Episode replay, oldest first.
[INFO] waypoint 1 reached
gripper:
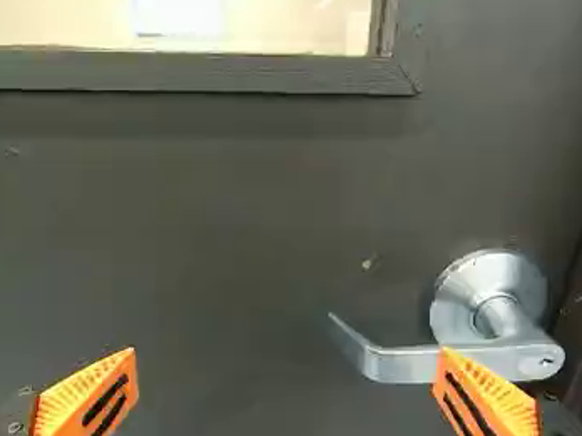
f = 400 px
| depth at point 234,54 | 24.3 cm. |
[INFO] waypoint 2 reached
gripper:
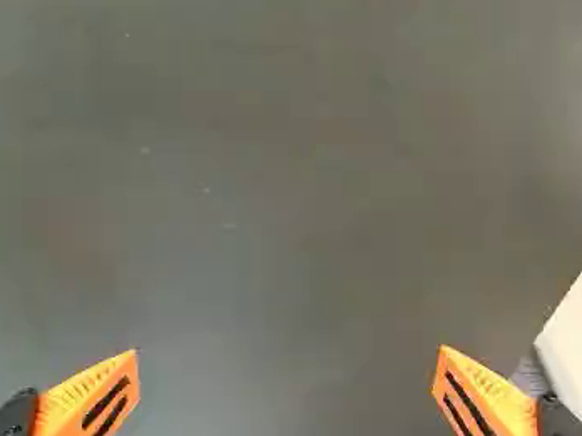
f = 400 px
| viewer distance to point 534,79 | 23.4 cm. |
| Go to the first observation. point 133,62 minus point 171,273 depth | -4.1 cm. |
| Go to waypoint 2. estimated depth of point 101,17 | 13.9 cm. |
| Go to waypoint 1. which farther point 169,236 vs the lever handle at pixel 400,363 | Point 169,236. |
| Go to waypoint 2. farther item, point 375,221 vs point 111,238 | Point 375,221. |
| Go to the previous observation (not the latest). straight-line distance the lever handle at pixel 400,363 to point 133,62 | 23.5 cm. |
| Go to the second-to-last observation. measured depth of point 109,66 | 23.7 cm. |
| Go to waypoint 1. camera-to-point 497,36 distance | 25.4 cm. |
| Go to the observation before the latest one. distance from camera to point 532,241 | 29.2 cm. |
